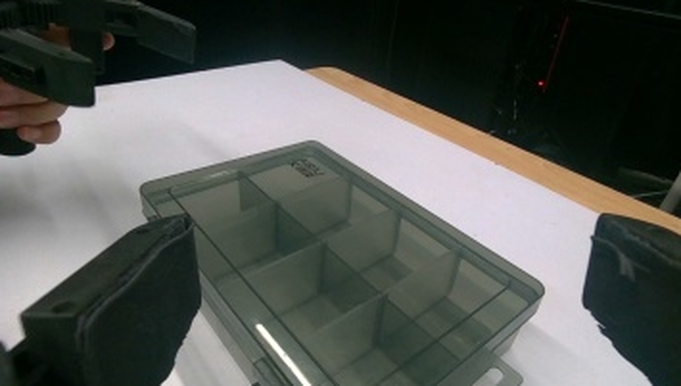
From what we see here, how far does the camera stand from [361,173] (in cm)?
29.1

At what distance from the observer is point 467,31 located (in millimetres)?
1468

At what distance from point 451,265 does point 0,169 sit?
36.6 cm

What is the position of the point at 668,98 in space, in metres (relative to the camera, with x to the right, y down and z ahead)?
(1.219, -0.350, 1.511)

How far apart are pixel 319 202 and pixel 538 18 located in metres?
1.823

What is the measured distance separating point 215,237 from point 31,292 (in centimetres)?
11.1

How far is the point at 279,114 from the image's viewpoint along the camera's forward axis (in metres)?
0.484

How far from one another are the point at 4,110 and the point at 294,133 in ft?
0.800

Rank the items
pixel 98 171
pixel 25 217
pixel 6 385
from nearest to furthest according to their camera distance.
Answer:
pixel 6 385
pixel 25 217
pixel 98 171

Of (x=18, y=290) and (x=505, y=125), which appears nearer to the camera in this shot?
(x=18, y=290)

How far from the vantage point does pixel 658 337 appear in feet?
0.227

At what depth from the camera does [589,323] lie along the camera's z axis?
0.247 m

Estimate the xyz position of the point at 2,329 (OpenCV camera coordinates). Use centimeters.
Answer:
(-17.7, 7.2, 22.1)

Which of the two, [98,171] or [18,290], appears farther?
[98,171]

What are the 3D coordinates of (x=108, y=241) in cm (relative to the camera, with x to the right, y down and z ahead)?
(-15.7, 3.3, 28.5)

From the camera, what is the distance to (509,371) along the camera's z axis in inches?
6.95

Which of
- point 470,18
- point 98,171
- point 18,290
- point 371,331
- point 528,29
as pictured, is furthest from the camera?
point 528,29

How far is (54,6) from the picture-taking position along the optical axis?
247mm

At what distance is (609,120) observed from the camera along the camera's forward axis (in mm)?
1431

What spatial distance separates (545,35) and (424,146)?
1674mm

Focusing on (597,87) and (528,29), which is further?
(528,29)

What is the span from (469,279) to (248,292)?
0.391ft

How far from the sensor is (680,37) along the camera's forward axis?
83.9 centimetres
